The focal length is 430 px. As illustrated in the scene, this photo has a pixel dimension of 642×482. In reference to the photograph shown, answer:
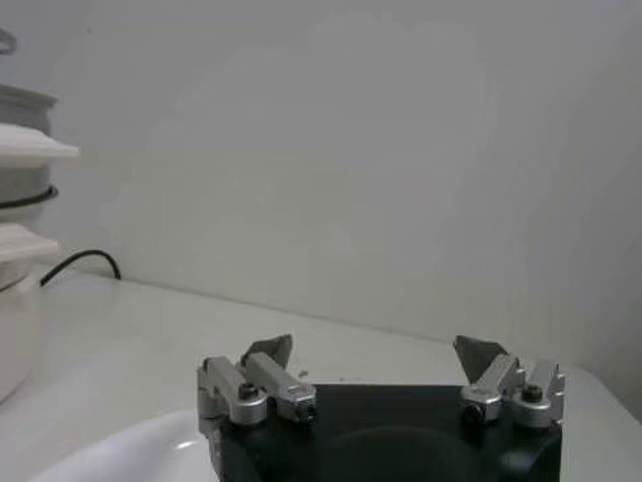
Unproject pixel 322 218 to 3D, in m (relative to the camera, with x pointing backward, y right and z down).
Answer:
(-0.550, 0.003, -0.029)

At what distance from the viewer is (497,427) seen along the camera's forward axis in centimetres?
13.8

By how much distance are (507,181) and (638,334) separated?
25.4cm

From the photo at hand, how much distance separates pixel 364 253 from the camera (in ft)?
1.795

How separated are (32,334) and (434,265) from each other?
413mm

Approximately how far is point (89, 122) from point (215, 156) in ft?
0.597

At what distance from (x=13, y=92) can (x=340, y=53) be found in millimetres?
343

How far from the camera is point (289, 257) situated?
0.568 m

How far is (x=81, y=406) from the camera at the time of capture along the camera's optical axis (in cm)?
33.9

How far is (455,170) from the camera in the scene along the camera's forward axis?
507 mm

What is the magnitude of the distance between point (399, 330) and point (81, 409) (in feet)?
1.180

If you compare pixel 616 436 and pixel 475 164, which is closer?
pixel 616 436

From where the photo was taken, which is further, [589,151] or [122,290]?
[122,290]

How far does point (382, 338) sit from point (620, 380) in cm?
31.1

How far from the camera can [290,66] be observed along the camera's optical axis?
527 mm

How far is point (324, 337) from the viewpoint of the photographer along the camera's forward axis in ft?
1.702

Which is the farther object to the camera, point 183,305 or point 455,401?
point 183,305

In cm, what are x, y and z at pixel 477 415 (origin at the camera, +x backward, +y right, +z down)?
(-14.0, 5.3, 5.9)

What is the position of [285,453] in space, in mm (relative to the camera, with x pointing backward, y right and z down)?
(-124, -10, 61)

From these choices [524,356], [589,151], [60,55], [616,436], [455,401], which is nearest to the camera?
[455,401]

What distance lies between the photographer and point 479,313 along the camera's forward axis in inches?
20.98

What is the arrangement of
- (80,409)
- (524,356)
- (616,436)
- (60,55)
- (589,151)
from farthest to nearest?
(60,55)
(524,356)
(589,151)
(616,436)
(80,409)

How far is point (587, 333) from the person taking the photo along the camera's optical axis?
511mm
